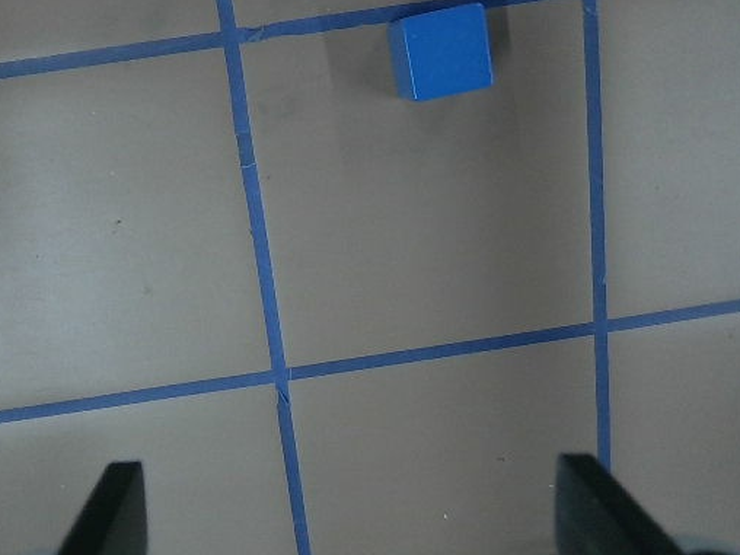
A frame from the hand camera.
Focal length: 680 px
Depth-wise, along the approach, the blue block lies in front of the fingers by 10.2 inches.
